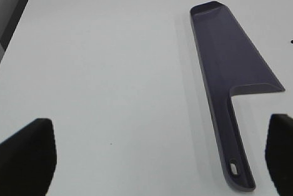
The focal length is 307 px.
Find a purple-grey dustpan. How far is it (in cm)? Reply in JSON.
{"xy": [229, 54], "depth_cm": 51.1}
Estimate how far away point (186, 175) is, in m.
0.381
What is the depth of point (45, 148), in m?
0.110
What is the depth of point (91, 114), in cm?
44.2
